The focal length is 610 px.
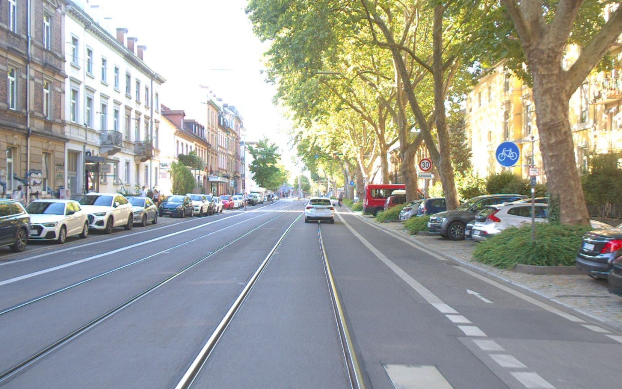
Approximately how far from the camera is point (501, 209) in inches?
720

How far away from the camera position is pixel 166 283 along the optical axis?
1082 centimetres

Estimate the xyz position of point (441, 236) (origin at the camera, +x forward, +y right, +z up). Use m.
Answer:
(25.07, 5.40, -1.66)

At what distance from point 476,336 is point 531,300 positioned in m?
3.63

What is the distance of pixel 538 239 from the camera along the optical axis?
556 inches

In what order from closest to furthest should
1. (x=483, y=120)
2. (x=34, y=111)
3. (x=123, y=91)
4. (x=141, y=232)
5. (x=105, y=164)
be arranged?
(x=141, y=232)
(x=34, y=111)
(x=105, y=164)
(x=123, y=91)
(x=483, y=120)

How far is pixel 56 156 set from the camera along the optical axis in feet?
116

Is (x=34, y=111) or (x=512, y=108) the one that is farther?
(x=512, y=108)

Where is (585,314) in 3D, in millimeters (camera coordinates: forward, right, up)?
(9169, 4169, -1744)

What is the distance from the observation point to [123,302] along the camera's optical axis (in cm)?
890

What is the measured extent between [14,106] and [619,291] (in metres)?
29.9

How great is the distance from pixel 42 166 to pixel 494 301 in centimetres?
2976

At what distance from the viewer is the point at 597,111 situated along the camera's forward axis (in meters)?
36.2

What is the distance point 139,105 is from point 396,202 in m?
24.9

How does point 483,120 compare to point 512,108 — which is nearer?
point 512,108

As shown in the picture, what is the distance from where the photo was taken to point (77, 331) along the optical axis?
6971 mm

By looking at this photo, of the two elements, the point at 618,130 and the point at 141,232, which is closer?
the point at 141,232

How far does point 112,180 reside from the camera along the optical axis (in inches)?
1819

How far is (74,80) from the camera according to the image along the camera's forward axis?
3785 cm

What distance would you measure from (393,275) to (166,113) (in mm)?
63448

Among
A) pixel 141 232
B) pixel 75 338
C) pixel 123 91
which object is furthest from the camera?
pixel 123 91

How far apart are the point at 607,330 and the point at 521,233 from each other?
7578 millimetres

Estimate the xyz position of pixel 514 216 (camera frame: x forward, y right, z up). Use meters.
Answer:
(18.10, 6.11, -0.63)
